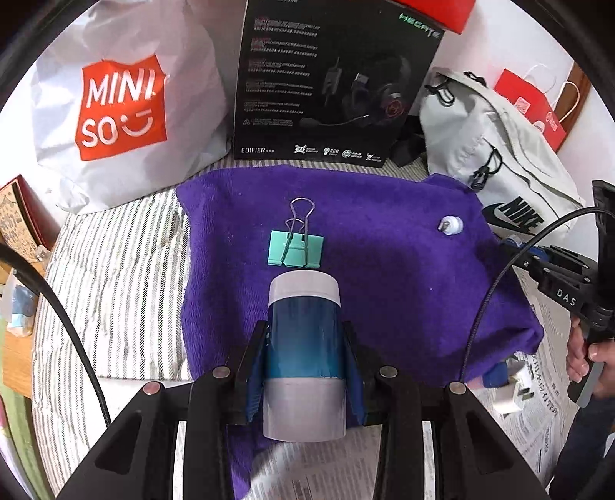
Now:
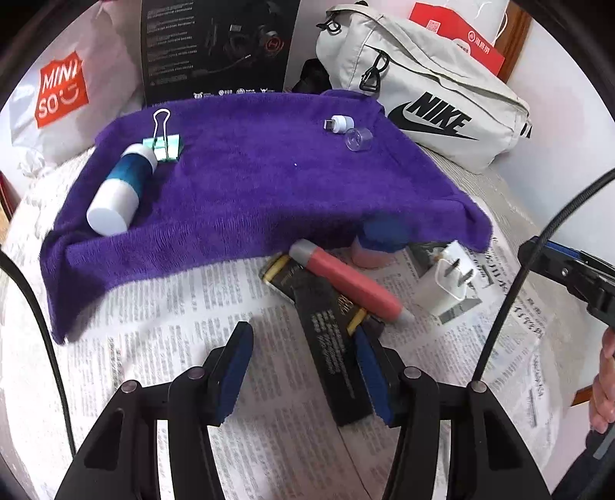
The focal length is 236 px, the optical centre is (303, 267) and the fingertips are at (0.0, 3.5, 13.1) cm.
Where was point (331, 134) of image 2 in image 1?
[443, 235]
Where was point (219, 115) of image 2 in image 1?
[342, 197]
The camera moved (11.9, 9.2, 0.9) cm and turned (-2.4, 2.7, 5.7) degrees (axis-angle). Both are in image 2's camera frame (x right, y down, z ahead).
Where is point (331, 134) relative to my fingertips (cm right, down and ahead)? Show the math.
Same point in image 1: (443, 235)
Lens distortion: too large to triangulate
Depth ≈ 24.5 cm
Right of the camera ≈ 3.3 cm
Down from the camera ≈ -15.7 cm
From the fingertips = (right, down, depth) − fingertips = (3.3, -15.7, 24.5) − (0.0, 3.5, 13.1) = (3.3, -19.2, 11.4) cm
If I closed now, would that point be between the fingertips? no
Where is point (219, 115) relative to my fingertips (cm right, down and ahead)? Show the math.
Same point in image 1: (342, 197)
Lens distortion: too large to triangulate
Depth ≈ 21.8 cm
Right of the camera ≈ -9.7 cm
Down from the camera ≈ -17.6 cm
From the fingertips = (right, down, depth) − fingertips = (-9.7, -17.6, 21.8) − (0.0, 3.5, 13.1) = (-9.7, -21.1, 8.7) cm
If I closed now, would that point be between the fingertips? no
